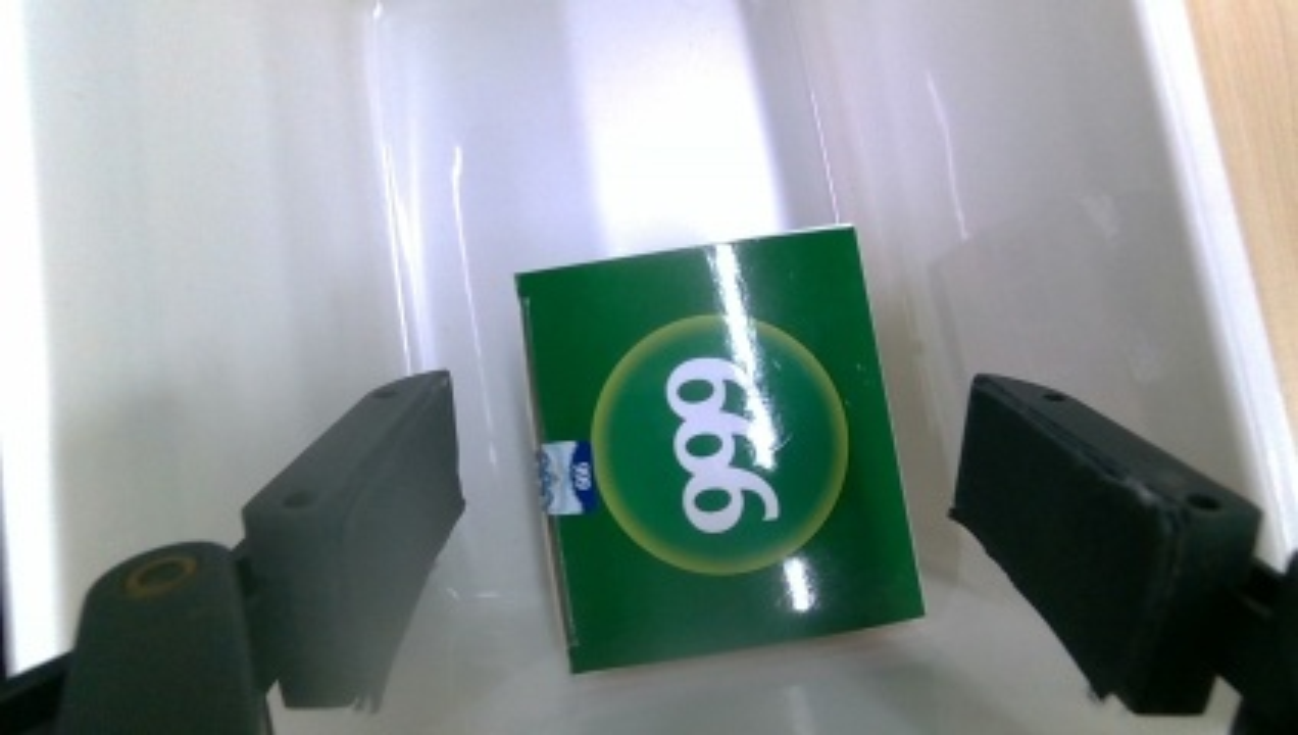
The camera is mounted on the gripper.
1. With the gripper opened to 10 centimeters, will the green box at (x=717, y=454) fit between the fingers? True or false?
True
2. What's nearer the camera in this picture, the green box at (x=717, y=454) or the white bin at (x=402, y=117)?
The green box
